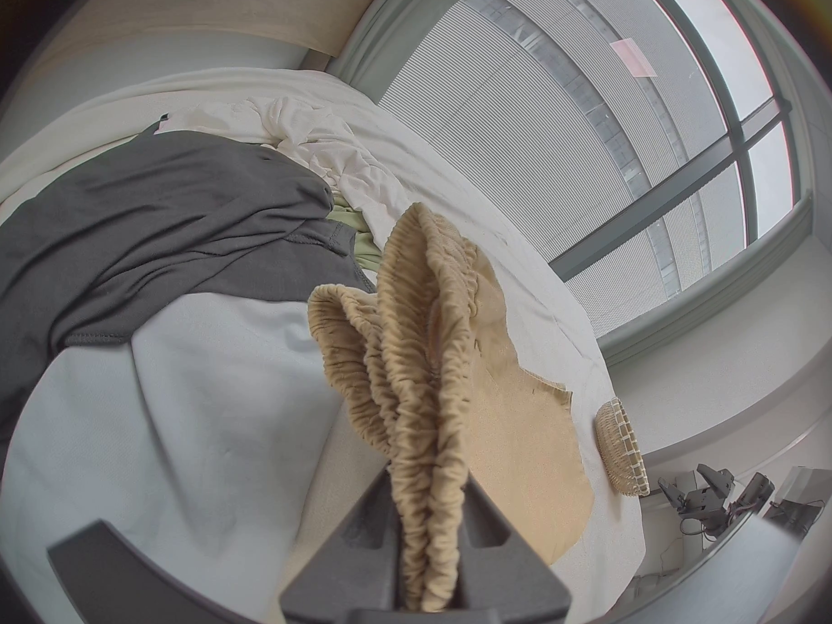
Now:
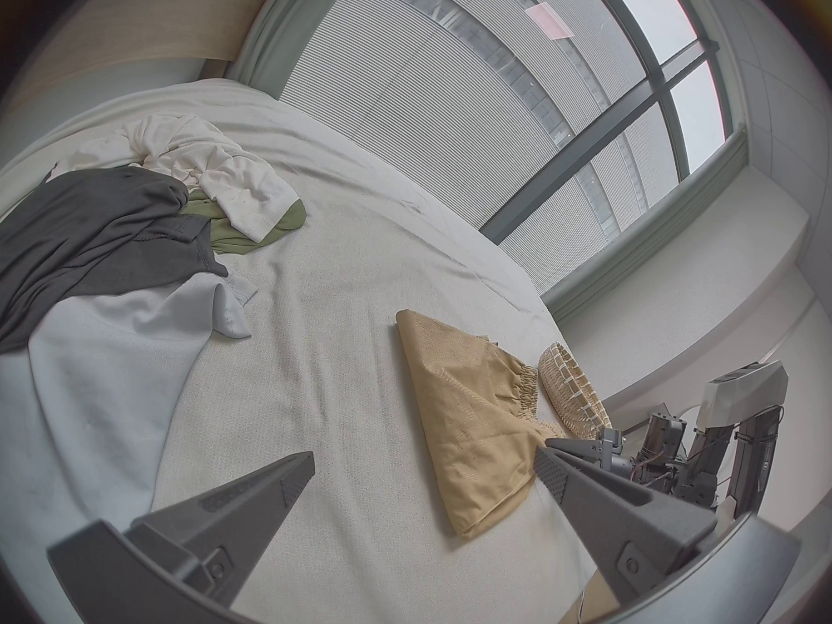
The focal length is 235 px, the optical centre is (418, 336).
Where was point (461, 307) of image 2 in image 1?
[543, 351]
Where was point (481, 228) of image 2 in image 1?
[551, 262]
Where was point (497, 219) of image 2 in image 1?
[567, 257]
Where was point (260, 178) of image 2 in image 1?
[394, 195]
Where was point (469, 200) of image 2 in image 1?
[539, 229]
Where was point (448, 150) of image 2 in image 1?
[532, 182]
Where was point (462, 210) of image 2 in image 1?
[532, 238]
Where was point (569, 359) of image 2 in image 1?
[622, 415]
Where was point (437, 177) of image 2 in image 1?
[517, 206]
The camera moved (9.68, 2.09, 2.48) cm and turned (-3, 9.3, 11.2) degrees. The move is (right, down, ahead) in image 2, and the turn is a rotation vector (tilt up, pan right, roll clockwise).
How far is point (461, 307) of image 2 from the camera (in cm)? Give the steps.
In image 1: (543, 351)
Lens distortion: too large to triangulate
Depth by eye ≈ 46.9 cm
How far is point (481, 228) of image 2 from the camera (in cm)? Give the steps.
In image 1: (551, 262)
Lens distortion: too large to triangulate
Depth by eye ≈ 140.7 cm
